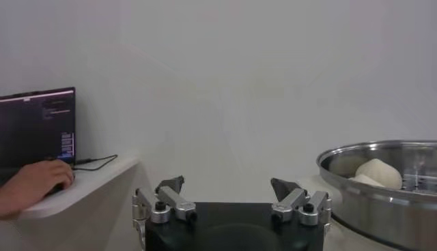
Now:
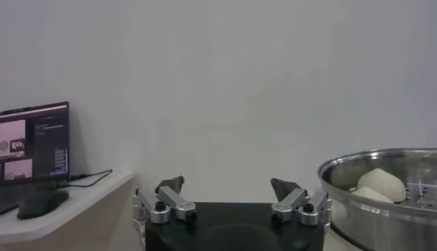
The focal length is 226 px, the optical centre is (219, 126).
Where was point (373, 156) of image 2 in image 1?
[372, 147]
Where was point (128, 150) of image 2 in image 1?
[132, 136]
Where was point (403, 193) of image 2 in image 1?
[399, 182]
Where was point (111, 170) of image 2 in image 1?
[116, 155]
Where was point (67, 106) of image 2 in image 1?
[73, 91]
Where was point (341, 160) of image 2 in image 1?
[340, 150]
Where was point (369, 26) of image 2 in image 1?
[375, 19]
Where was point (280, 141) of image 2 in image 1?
[282, 131]
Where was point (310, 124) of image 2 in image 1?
[312, 115]
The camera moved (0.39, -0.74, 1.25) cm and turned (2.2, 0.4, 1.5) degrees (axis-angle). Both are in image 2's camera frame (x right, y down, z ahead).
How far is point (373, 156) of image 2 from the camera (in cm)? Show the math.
In image 1: (372, 147)
Lens distortion: small
Corrected for the turn = (372, 147) rotated by (-2.2, -0.4, -1.5) degrees = (371, 152)
Shift in y = 152 − 156 = -4 px, too small to triangulate
Estimated depth ≈ 45.6 cm
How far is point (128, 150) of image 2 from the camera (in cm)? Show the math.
In image 1: (132, 136)
Lens distortion: small
Corrected for the turn = (132, 136) rotated by (-2.2, -0.4, -1.5) degrees = (130, 147)
Shift in y = 147 − 150 = -3 px, too small to triangulate
Estimated depth ≈ 72.4 cm
